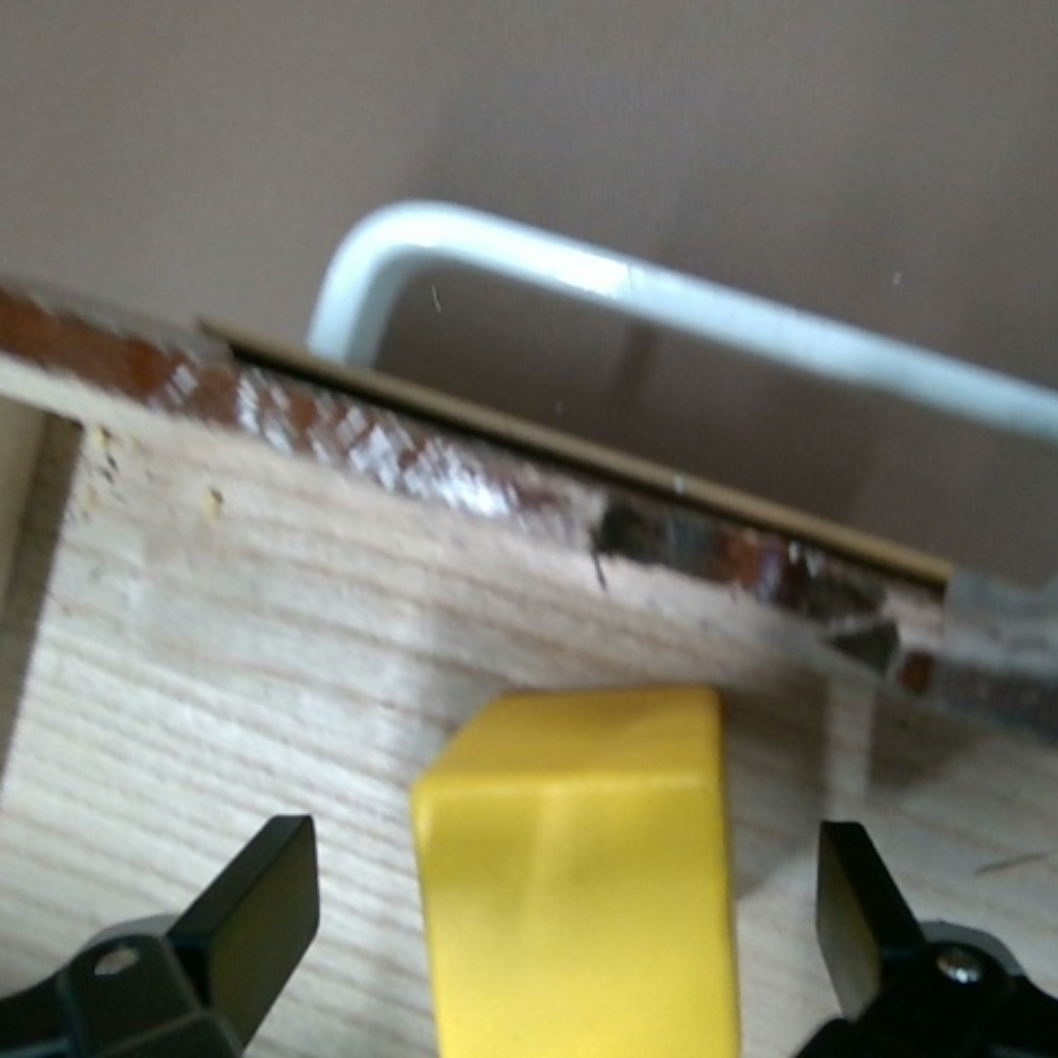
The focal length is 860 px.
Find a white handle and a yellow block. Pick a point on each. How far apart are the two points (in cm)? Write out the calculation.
White handle: at (402, 241), depth ≈ 14.5 cm
Yellow block: at (569, 814), depth ≈ 12.9 cm
Offset across the image ≈ 9.7 cm
Depth offset = 14.5 − 12.9 = 1.6 cm
Total distance = √(offset across the image² + depth offset²) = √(9.7² + 1.6²) = 9.8 cm
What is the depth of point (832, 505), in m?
0.286
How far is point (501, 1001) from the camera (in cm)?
13.2
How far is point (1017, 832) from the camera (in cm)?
17.6
